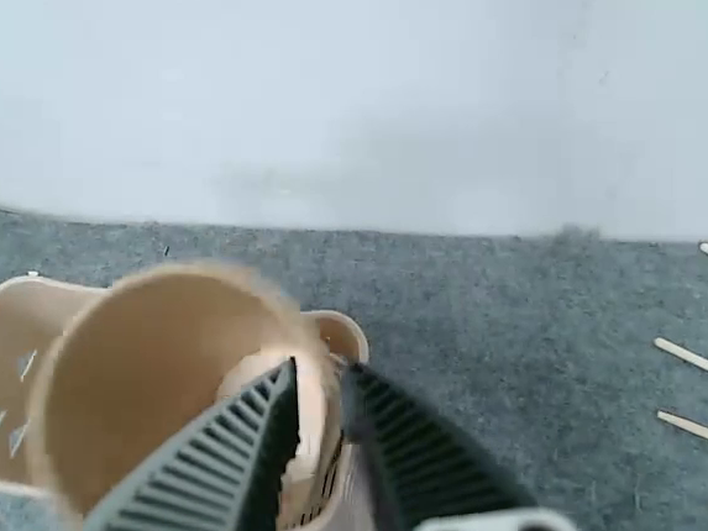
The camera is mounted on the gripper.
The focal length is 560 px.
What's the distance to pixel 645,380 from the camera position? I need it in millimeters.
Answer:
I'd estimate 339 mm.
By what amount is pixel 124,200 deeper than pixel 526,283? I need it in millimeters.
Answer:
Pixel 124,200 sits 65 mm further back.
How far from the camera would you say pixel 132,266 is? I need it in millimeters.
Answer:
Around 416 mm.
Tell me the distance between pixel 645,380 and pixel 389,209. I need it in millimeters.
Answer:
I get 204 mm.
